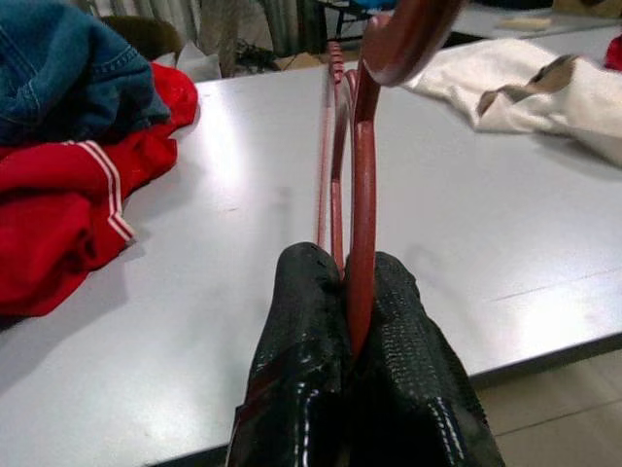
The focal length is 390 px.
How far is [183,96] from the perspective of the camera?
1.876ft

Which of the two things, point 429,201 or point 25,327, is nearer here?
point 25,327

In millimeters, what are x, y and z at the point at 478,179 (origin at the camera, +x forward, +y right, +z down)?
(361, 152, -46)

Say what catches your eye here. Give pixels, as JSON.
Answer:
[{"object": "thin red hanger", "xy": [363, 175]}]

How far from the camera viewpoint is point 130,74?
0.368m

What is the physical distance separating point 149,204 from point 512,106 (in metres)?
0.407

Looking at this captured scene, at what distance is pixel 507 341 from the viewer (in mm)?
215

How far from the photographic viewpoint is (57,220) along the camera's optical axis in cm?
25.7

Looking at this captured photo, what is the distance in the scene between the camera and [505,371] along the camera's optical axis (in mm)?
203

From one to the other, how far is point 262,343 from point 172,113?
20.70 inches

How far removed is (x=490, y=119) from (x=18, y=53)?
460 mm

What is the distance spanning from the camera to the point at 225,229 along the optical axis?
318 millimetres

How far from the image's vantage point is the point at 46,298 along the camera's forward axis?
0.813ft

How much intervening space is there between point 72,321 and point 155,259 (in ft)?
0.222

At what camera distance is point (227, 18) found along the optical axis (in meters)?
1.304

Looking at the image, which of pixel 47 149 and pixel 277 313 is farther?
pixel 47 149

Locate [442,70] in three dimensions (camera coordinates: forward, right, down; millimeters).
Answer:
(598, 199, -243)

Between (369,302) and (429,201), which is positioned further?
(429,201)
